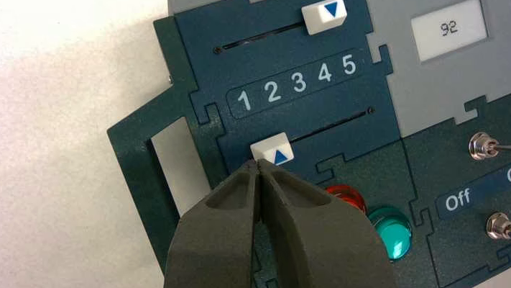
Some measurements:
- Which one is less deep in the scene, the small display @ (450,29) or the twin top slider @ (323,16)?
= twin top slider
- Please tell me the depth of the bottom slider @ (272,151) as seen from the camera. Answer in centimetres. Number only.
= 15.5
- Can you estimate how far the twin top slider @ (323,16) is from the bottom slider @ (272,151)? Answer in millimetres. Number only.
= 69
